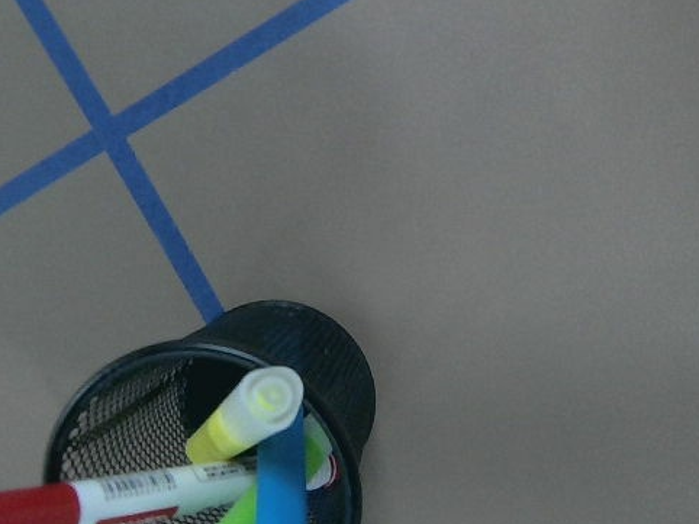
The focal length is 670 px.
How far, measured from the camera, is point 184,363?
0.27 meters

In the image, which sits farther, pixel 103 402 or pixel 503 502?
pixel 503 502

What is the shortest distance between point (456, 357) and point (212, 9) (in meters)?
0.17

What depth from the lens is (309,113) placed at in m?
0.27

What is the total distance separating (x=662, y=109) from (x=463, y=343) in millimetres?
117

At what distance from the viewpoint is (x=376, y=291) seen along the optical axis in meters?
0.27

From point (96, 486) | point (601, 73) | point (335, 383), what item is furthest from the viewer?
point (601, 73)

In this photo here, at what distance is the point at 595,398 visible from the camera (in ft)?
0.86

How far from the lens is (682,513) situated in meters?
0.26

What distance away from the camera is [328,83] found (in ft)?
0.86

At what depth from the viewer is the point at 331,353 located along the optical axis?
9.43 inches

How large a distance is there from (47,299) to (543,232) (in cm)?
20.6

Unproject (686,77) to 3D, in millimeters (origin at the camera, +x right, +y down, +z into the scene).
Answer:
(126, -69, 248)

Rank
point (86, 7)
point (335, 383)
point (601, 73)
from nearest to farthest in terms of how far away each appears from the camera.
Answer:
point (335, 383), point (601, 73), point (86, 7)

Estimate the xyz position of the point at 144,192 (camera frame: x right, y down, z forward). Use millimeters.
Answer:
(-84, -28, 276)

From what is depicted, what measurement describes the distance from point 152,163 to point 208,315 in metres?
0.07

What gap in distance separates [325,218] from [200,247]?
2.09 inches

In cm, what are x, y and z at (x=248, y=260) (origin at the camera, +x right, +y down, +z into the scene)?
(-4.1, -0.1, 27.4)

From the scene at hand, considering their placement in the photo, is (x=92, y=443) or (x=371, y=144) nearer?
(x=92, y=443)

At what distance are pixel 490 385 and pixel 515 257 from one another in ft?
0.17

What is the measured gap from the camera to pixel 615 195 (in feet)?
0.83

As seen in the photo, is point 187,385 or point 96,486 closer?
point 96,486

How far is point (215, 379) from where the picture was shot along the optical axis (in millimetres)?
275
